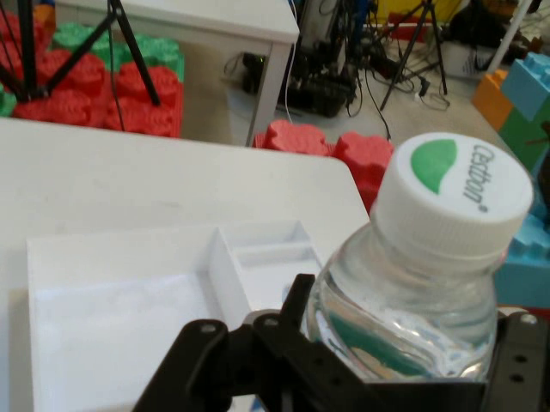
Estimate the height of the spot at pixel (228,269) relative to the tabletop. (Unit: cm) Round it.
7

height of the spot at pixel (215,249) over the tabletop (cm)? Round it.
5

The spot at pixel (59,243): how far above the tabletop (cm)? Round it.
8

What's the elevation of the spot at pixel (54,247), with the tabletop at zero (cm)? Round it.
7

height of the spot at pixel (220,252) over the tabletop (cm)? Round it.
6

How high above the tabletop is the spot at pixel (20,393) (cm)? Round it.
0

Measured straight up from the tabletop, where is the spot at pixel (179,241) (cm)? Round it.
6

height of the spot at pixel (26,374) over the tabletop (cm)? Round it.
0

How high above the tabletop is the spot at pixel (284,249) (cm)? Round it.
8

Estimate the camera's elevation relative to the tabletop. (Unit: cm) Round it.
48

